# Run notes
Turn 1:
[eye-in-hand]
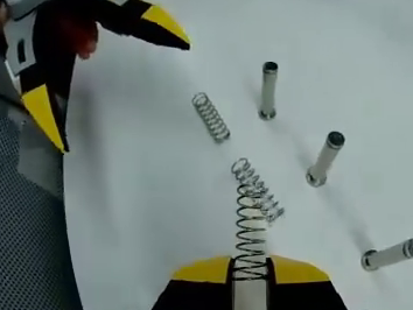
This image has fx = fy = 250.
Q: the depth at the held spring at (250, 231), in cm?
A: Maybe 16.8cm.
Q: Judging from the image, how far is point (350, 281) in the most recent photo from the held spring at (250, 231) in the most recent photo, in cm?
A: 8.4cm or so.
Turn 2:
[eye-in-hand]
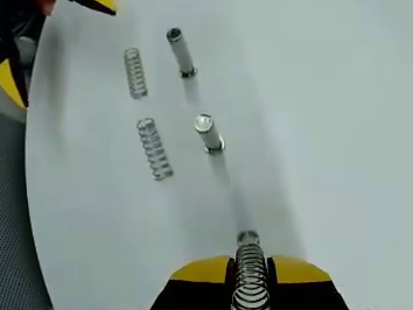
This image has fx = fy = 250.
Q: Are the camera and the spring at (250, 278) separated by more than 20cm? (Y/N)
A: N
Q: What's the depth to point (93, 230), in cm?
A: The camera is 20.2cm from point (93, 230).
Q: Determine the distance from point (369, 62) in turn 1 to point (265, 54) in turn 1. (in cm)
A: I'd say 13.4cm.
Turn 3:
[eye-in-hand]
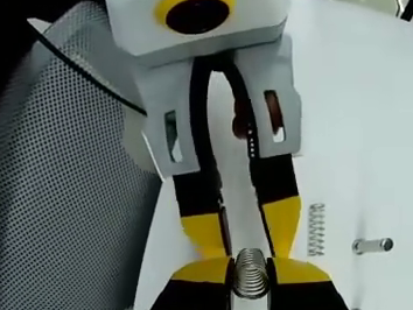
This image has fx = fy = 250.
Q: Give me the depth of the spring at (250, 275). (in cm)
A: About 10.1cm from the camera.
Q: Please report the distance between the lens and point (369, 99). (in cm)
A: Somewhere near 26.1cm.
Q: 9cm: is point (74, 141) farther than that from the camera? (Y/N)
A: Y
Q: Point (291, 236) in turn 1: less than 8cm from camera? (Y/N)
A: N
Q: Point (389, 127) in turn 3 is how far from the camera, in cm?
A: It's about 24.2cm away.
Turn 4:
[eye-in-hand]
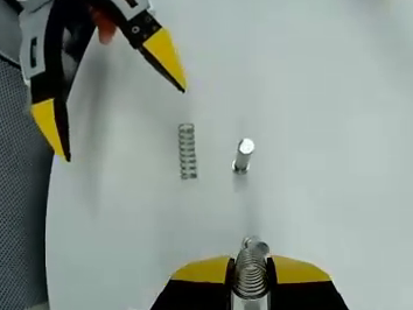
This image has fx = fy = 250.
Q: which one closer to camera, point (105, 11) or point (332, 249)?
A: The nearer one is point (105, 11).
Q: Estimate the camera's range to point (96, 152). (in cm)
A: The camera is 24.6cm from point (96, 152).
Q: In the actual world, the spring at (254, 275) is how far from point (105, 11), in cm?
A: My estimate is 21.3cm.
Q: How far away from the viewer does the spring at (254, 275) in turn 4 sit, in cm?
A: 10.1cm from the camera.
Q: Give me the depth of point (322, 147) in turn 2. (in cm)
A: I'd estimate 18.8cm.
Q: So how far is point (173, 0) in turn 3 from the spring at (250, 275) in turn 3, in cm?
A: Best guess: 11.2cm.
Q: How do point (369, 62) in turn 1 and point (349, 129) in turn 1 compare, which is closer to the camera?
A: Point (349, 129) in turn 1 sits closer.
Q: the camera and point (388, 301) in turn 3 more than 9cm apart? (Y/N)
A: Y
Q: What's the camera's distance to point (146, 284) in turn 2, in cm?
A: 18.5cm from the camera.
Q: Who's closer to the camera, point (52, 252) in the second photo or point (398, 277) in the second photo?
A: The nearer one is point (398, 277) in the second photo.
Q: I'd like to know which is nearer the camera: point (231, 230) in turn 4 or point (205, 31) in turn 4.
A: That would be point (231, 230) in turn 4.
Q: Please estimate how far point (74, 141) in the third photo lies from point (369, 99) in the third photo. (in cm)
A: That's roughly 33.7cm.
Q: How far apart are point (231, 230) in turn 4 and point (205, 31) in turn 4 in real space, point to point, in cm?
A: 24.2cm or so.
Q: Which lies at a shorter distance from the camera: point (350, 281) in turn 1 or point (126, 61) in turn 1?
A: Looks like point (350, 281) in turn 1.
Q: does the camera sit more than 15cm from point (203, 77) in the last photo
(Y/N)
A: Y
